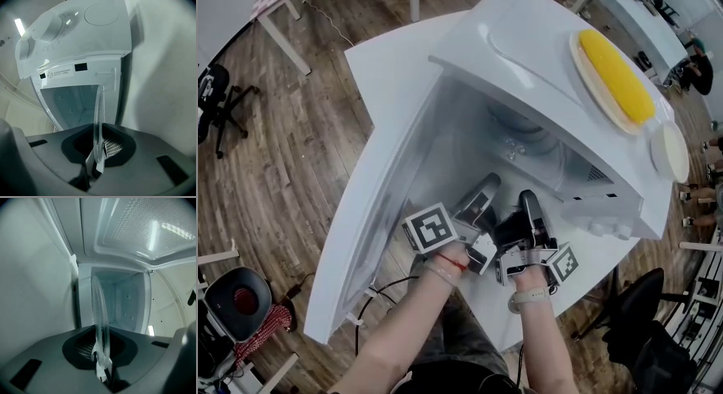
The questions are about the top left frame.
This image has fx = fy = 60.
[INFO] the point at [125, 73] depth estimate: 4.1 inches
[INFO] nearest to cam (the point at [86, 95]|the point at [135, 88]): the point at [135, 88]
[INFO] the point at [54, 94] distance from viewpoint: 7.1 inches
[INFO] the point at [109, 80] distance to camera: 3.6 inches
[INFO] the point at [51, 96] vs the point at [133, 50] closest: the point at [133, 50]
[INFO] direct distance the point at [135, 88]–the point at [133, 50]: 2.4 inches
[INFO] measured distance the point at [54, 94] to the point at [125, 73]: 9.0 inches
